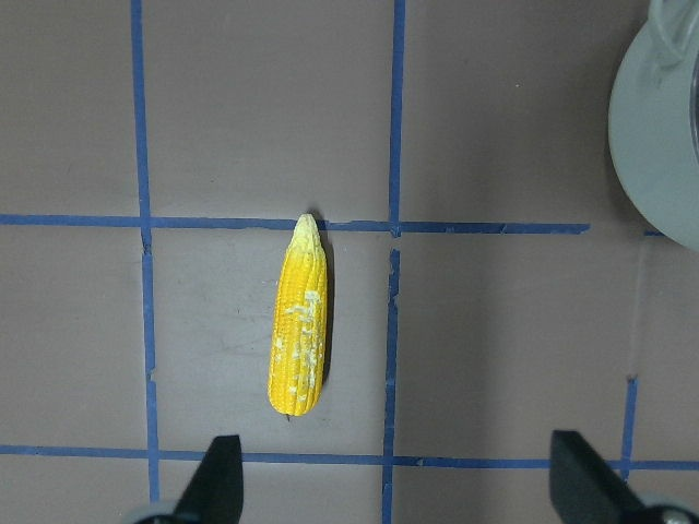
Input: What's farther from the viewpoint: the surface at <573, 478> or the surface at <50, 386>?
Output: The surface at <50, 386>.
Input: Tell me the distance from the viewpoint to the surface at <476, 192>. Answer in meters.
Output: The depth is 0.476 meters.
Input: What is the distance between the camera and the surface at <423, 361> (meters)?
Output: I'd say 0.500 meters.
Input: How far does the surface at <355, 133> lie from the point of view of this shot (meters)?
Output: It's 0.471 meters away.
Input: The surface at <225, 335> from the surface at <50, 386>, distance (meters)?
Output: About 0.187 meters apart.
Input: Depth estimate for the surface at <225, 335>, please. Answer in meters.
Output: The depth is 0.500 meters.
